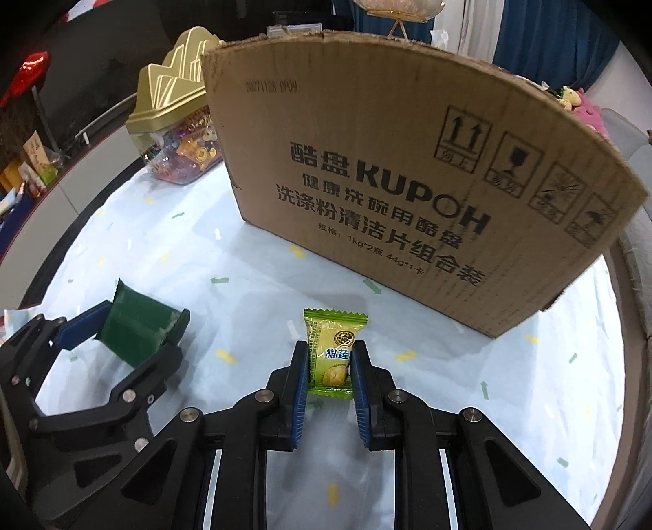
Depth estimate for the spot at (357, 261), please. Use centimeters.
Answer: Close to 16.9 cm.
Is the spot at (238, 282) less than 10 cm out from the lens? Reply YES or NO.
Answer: NO
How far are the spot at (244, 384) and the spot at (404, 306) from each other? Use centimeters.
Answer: About 11.7 cm.
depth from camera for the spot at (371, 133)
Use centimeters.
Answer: Roughly 8.9 cm from the viewpoint.
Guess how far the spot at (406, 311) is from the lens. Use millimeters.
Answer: 167 mm.
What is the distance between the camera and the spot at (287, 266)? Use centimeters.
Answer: Its depth is about 18.6 cm.
